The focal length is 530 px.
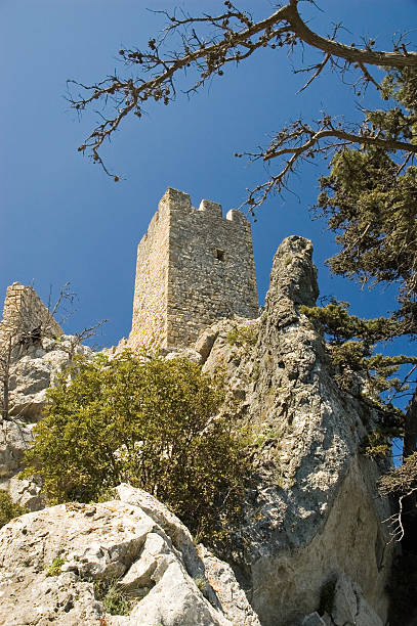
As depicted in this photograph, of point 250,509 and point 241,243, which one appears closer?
point 250,509

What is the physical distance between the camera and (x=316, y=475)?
27.9ft

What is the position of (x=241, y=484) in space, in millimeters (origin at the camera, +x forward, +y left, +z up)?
(8031, -501, -2622)

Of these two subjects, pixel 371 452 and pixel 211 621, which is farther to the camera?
pixel 371 452

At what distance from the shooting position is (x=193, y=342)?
1770 centimetres

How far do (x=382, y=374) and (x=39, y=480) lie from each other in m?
7.54

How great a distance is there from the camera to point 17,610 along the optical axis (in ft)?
13.6

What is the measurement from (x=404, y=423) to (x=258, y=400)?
3344 millimetres

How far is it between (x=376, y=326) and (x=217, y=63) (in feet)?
22.2

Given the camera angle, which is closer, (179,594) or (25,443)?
(179,594)

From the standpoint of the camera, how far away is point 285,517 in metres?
7.96

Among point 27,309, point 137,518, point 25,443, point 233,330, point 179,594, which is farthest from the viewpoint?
point 27,309

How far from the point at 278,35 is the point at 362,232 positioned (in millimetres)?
4350

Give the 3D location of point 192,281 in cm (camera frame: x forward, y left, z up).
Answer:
(1916, 60, 114)

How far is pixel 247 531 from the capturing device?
7.66m

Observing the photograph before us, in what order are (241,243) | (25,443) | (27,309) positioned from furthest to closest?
(241,243), (27,309), (25,443)

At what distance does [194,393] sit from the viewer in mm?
8602

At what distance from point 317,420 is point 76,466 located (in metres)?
4.08

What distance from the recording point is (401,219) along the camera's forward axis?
8.78 metres

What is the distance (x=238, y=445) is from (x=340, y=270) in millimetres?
5105

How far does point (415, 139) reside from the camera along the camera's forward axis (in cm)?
926

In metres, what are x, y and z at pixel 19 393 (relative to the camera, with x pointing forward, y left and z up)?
(14.13, 5.07, -2.16)

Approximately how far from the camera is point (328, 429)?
9.12m
